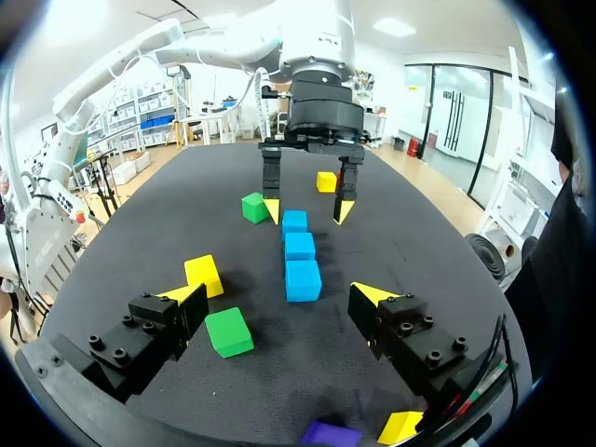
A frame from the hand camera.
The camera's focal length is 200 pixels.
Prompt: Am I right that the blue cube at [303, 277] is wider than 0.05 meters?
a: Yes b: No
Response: b: No

